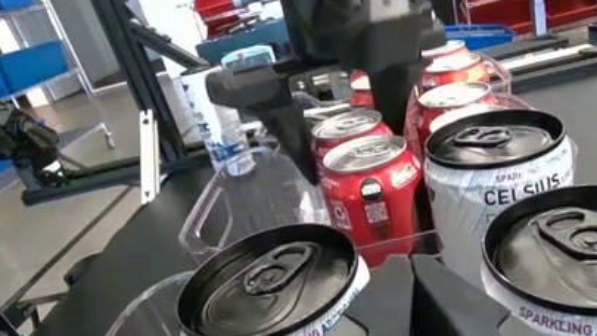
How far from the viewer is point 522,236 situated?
4.77 inches

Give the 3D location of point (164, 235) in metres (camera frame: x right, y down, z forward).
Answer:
(-0.159, 0.082, 0.600)

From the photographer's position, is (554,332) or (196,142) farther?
(196,142)

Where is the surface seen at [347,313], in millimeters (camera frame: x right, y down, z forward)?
(8, 23, 73)

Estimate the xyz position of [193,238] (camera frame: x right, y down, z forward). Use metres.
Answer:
(-0.069, 0.048, 0.333)

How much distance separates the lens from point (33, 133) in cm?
82.3

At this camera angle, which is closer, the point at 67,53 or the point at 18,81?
the point at 18,81

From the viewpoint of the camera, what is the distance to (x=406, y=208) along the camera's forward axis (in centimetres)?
28.0

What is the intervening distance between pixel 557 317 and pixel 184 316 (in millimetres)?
96

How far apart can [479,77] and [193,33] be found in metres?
3.952

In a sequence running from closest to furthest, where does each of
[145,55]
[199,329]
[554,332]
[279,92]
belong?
[554,332], [199,329], [279,92], [145,55]

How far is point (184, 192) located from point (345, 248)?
60.1 cm

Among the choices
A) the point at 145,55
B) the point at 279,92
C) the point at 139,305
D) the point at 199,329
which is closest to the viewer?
the point at 199,329

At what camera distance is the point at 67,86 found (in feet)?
16.583

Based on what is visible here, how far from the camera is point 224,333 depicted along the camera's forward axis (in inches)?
4.90

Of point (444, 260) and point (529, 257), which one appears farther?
point (444, 260)

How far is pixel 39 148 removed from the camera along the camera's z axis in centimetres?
83.5

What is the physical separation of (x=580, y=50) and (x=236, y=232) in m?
0.676

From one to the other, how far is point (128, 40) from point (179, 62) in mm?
80

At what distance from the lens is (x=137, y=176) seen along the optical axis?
0.855 metres

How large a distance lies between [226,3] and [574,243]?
145.82 inches

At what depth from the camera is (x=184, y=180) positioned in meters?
0.768

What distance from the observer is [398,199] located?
0.905ft
